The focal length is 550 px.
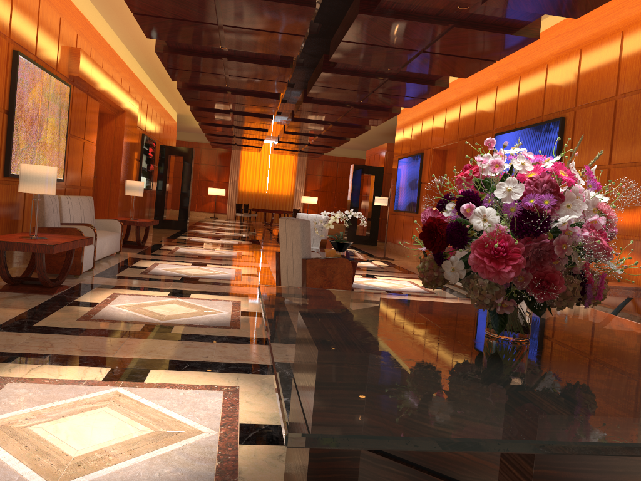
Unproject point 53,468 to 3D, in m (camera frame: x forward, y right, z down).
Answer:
(2.18, -1.05, 0.98)

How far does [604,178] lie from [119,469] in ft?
20.2

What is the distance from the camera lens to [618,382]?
4.55ft

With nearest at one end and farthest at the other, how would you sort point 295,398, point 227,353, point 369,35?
point 295,398, point 227,353, point 369,35

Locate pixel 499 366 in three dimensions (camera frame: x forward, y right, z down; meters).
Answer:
(1.44, 0.46, 0.39)

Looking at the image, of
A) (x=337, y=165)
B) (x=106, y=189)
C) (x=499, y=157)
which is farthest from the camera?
(x=337, y=165)

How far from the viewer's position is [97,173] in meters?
11.7

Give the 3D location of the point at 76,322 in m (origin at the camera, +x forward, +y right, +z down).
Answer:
(4.49, -1.97, 0.85)

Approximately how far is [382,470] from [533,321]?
100 cm

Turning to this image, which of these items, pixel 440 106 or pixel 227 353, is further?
pixel 440 106

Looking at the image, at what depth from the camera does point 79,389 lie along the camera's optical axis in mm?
3037

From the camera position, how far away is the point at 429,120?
13.0m

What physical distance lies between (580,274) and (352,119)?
12.2 m

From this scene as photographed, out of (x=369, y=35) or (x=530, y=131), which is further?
(x=530, y=131)

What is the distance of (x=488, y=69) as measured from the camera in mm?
10039

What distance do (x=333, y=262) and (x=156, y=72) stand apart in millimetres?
10616

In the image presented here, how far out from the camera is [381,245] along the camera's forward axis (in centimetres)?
1782

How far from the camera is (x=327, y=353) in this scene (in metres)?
1.42

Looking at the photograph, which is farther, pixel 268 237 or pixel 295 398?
pixel 268 237

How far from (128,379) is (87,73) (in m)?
6.87

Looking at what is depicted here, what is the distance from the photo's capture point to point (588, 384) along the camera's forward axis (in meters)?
1.35

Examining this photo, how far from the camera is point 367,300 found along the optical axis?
2294 millimetres

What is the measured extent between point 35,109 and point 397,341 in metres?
6.85
